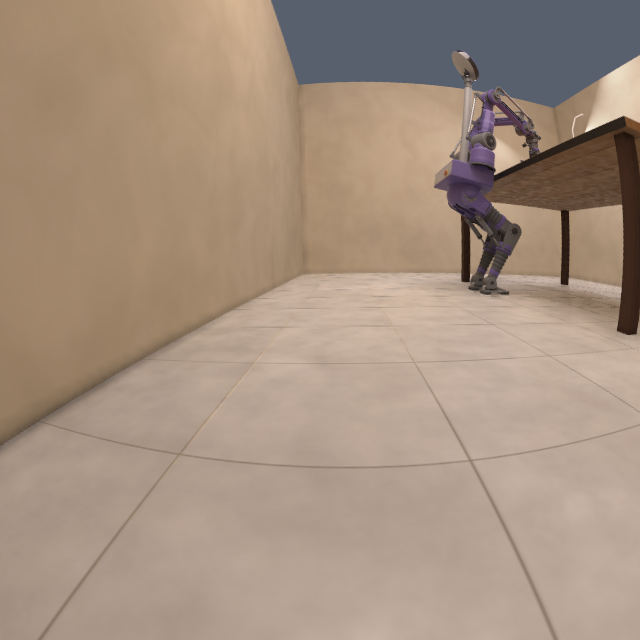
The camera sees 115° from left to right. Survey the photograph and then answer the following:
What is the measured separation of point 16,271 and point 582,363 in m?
1.119

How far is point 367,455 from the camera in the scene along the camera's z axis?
1.151ft

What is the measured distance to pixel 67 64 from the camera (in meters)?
0.332

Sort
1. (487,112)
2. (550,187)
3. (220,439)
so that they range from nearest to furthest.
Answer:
(220,439) → (487,112) → (550,187)

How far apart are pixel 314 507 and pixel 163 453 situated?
0.679 ft

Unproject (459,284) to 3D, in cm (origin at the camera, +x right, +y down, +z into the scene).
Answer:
(106.3, -27.0, 227.0)

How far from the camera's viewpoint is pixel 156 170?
2.413ft

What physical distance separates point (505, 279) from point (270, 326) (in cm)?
268.4

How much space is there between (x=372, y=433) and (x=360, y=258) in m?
3.383

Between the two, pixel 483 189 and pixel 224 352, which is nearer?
pixel 224 352

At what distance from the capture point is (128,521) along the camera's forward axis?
22.5 centimetres

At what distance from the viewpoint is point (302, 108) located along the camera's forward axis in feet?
10.855

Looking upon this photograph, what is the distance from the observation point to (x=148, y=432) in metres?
0.391

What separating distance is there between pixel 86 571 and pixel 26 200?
53.0 centimetres

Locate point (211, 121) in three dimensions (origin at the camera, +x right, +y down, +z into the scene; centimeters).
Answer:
(-42.9, -78.4, 104.5)

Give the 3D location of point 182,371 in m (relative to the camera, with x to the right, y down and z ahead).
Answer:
(-0.295, 0.110, 0.637)

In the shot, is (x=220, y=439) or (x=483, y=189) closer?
(x=220, y=439)

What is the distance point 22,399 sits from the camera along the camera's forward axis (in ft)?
1.128

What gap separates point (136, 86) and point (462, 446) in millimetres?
1013

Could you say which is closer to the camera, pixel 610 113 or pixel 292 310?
pixel 292 310

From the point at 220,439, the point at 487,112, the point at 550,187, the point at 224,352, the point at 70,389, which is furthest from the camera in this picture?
the point at 550,187

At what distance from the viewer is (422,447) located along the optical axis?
0.357 m

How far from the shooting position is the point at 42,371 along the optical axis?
0.396m
